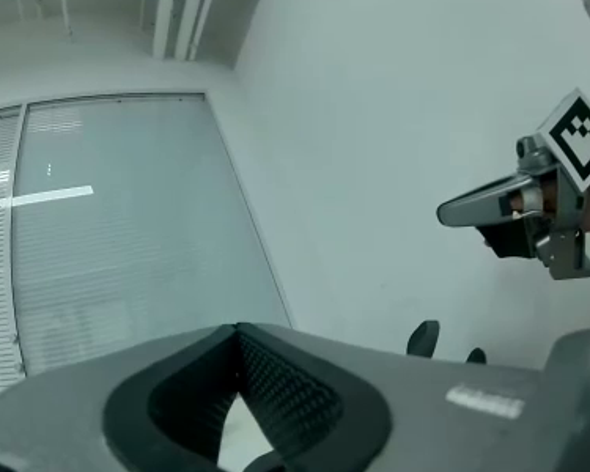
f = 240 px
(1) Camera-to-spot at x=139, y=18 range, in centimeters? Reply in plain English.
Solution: In camera coordinates, the spot at x=139, y=18 has a depth of 131.5 centimetres.
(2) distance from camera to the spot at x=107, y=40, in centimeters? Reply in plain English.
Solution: Looking through the camera, the spot at x=107, y=40 is about 108.9 centimetres away.
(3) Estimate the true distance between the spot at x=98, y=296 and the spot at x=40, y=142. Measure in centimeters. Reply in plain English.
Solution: Measured in 3D, the distance from the spot at x=98, y=296 to the spot at x=40, y=142 is 89.8 centimetres.
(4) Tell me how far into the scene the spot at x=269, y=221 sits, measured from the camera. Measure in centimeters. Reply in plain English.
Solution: The distance between the lens and the spot at x=269, y=221 is 126.9 centimetres.
